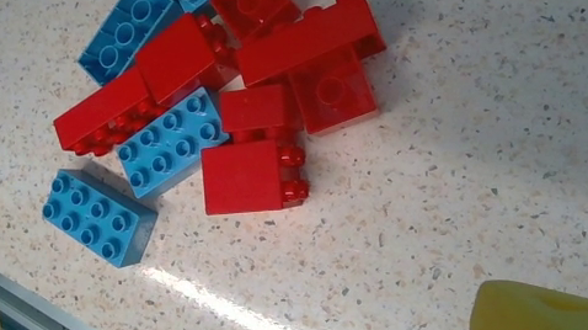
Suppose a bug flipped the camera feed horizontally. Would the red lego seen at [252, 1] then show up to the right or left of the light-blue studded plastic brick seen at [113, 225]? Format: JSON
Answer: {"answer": "left"}
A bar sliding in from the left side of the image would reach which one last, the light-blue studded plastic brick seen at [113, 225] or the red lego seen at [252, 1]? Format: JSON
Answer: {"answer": "the red lego"}
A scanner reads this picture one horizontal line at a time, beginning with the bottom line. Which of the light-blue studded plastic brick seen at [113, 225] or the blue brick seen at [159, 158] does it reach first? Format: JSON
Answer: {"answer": "the light-blue studded plastic brick"}
